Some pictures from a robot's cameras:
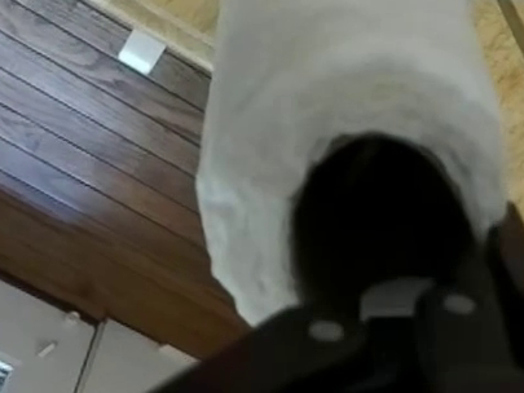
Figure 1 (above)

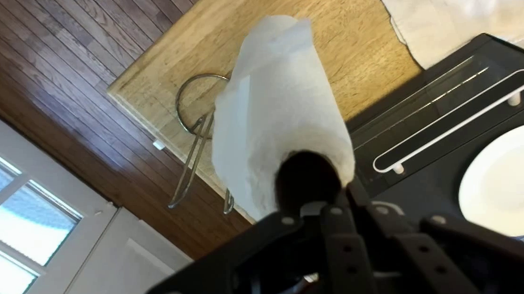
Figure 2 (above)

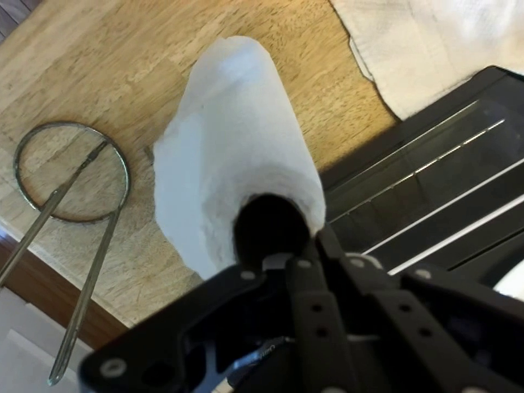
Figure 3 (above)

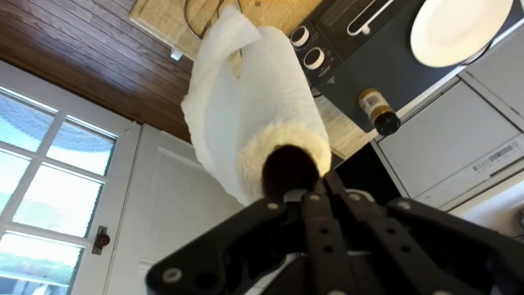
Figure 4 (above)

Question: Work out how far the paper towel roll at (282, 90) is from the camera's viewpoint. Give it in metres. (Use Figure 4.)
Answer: About 0.2m from the camera.

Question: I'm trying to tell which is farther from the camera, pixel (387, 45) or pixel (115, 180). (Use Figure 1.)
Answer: Pixel (115, 180) is further.

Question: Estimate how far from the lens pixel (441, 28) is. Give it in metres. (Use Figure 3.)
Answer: Estimated at 0.4m.

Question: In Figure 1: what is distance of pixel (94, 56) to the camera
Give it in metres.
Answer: Close to 1.5m.

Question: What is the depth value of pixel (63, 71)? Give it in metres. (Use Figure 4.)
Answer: The camera is 1.6m from pixel (63, 71).

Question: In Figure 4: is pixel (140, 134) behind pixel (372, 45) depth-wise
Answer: Yes

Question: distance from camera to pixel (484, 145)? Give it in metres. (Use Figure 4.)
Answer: It's roughly 1.6m from the lens.

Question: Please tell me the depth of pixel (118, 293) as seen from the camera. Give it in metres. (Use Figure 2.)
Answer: About 1.6m from the camera.

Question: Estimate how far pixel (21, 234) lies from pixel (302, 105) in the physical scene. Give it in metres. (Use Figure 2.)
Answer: The distance is about 1.7m.

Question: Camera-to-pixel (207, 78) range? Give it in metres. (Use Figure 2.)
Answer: I'd say 0.6m.

